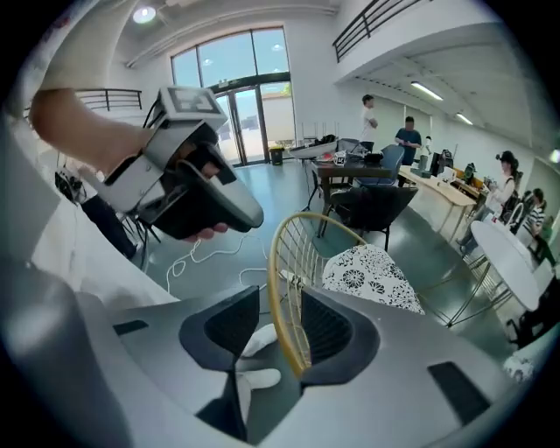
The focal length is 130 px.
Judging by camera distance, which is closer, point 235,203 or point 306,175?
point 235,203

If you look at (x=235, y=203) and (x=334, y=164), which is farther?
(x=334, y=164)

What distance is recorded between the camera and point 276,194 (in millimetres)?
2163

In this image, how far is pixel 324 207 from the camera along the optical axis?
1.060m

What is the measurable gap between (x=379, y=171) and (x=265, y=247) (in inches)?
44.11

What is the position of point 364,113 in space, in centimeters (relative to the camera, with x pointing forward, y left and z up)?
(166.1, -145.4, 184.6)

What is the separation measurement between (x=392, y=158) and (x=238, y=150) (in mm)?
4232

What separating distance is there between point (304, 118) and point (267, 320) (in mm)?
4438

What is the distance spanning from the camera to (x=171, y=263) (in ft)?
3.674

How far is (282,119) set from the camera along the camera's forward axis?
352.2 cm

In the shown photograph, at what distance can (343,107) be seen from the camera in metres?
2.912

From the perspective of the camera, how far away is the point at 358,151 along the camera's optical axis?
0.965 m

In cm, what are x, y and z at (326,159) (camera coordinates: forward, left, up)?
(96.7, -37.8, 49.0)

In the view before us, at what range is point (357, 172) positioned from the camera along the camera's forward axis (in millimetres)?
818

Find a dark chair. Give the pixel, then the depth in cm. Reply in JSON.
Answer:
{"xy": [372, 206], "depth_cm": 50.5}

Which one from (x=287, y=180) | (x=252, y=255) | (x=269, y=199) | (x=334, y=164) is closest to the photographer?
(x=334, y=164)

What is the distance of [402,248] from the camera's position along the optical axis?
3.342 ft

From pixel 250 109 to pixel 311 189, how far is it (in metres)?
3.402
